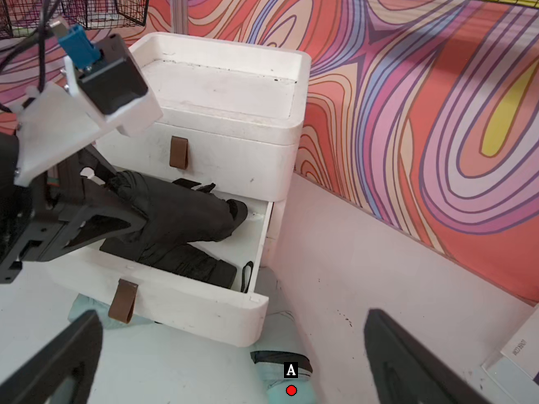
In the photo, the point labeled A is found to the right of the gripper.
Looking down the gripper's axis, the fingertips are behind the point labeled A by 10.3 cm.
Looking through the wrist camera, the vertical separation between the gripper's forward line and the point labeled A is 24.5 cm down.
